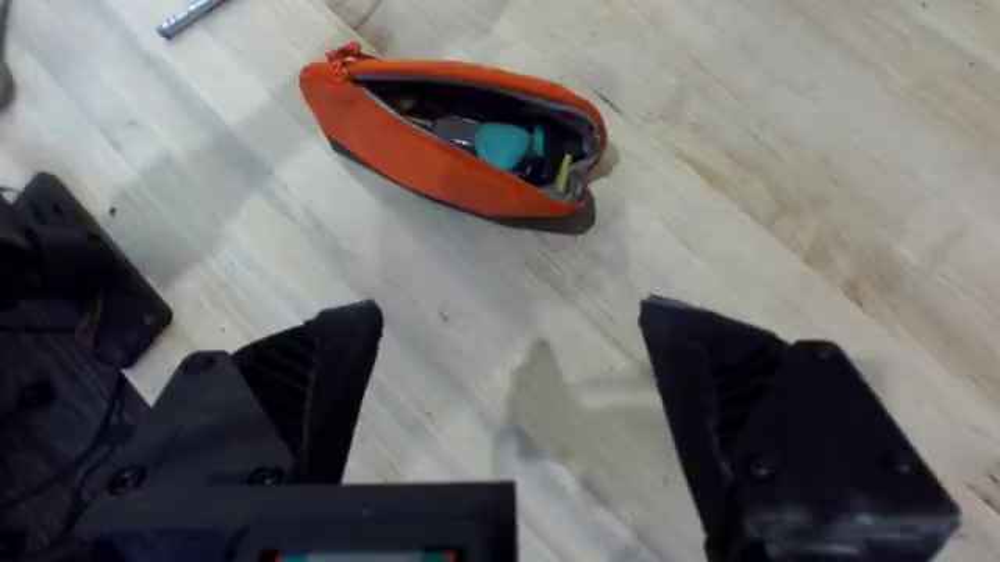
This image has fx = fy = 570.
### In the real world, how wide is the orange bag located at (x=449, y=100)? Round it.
I'd put it at 9 centimetres.

